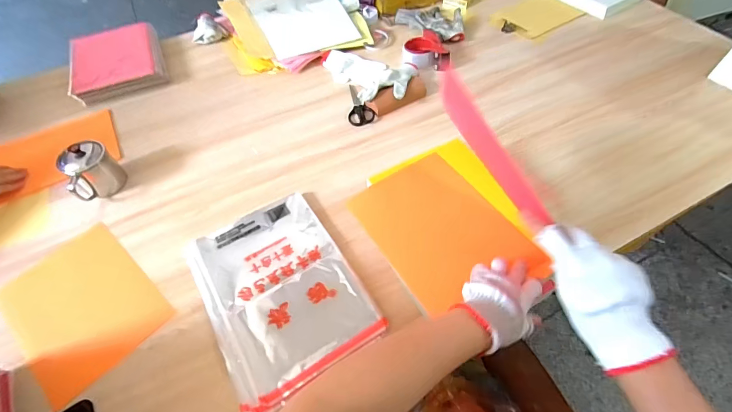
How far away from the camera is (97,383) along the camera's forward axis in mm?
561

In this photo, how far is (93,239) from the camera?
0.740 m

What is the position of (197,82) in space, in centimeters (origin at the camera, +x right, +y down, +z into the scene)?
(-47.4, -34.7, 102.3)

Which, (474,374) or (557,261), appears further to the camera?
(474,374)

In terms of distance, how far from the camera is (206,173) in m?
0.829

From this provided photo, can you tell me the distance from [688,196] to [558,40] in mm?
608

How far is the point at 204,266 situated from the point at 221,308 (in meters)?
0.094

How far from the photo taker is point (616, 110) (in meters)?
0.928

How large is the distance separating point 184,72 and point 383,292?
34.15 inches

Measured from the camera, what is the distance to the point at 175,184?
0.815 m

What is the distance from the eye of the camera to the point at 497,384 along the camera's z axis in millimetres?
1128

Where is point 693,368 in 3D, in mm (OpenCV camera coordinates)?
(1239, 614, 1375)

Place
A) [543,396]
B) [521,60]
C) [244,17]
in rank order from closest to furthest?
[543,396] → [521,60] → [244,17]

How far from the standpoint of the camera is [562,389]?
1.271 metres

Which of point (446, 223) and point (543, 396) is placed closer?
point (446, 223)

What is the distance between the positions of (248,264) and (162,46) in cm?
84.2

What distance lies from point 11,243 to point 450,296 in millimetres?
862

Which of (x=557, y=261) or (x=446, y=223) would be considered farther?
(x=446, y=223)

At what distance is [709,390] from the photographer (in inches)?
53.37

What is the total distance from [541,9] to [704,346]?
1.414 m

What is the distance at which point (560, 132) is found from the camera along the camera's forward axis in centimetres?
88.6

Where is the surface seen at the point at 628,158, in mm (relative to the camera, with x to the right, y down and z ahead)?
(598, -108, 825)

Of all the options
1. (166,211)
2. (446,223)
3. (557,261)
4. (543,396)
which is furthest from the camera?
(543,396)
